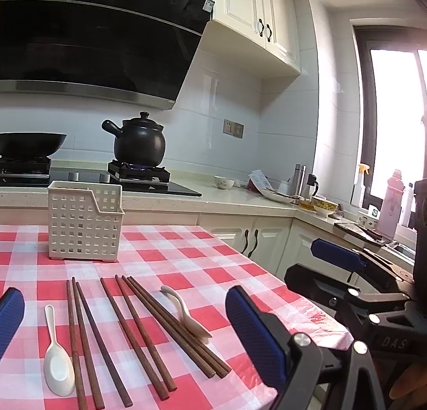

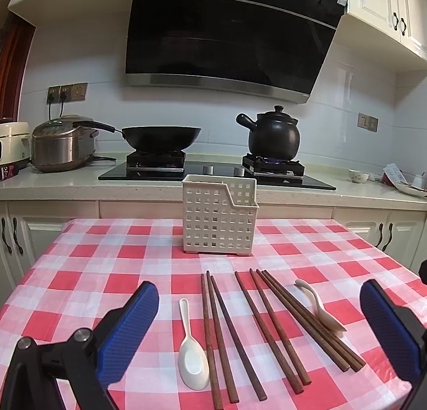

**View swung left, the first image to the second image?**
yes

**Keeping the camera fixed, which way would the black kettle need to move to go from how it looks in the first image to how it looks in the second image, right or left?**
right

